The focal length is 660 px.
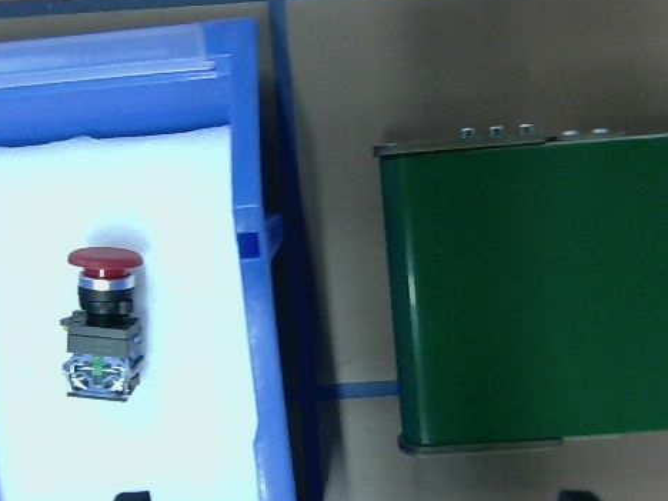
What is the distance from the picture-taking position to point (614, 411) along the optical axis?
34.3 centimetres

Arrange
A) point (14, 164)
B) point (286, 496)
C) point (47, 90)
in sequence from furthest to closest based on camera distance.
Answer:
point (14, 164), point (47, 90), point (286, 496)

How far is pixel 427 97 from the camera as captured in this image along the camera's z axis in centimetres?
39.0

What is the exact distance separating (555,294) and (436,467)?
14.7 centimetres

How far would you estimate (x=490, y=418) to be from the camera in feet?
1.117

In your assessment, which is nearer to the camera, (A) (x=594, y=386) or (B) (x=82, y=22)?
(A) (x=594, y=386)

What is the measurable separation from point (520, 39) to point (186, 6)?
19.3 centimetres

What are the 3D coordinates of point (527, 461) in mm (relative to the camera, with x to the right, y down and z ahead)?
(122, 133, 418)

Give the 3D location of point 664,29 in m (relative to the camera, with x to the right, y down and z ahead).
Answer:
(0.190, -0.127, 0.391)

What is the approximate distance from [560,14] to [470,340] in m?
0.197

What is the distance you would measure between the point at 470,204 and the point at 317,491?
0.209m

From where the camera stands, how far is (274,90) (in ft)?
1.273

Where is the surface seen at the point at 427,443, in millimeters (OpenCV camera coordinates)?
(48, 99, 340)

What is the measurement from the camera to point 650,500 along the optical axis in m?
0.423

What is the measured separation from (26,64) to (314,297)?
0.201 metres

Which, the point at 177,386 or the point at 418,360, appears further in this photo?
the point at 177,386

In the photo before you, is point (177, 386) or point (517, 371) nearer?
point (517, 371)

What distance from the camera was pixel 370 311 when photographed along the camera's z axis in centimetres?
40.2

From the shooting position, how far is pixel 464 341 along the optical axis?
0.336 m

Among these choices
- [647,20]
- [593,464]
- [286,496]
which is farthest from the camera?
[593,464]

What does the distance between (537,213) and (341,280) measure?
12.3 cm

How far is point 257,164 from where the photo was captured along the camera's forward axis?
275 mm

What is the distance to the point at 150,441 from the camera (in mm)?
375
